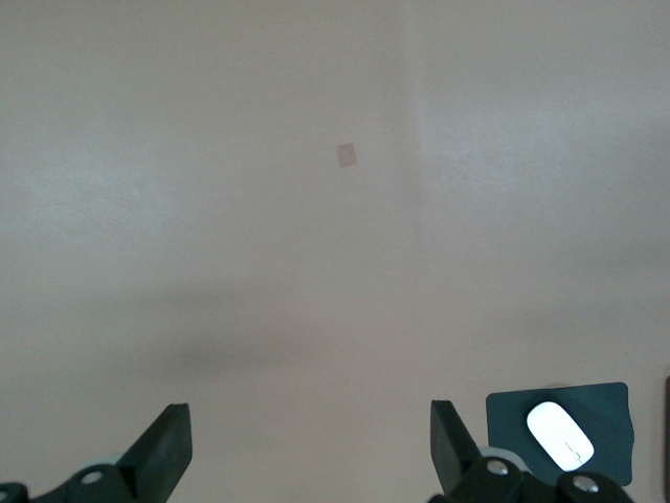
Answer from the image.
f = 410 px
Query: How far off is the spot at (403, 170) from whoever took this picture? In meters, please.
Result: I'd estimate 0.552 m.
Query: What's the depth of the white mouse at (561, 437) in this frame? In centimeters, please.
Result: Somewhere near 57.0 cm.
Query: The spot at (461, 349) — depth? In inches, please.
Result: It's about 22.7 in away.
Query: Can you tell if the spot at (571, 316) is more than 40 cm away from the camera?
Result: Yes.
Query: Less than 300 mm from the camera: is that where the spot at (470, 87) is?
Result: No.
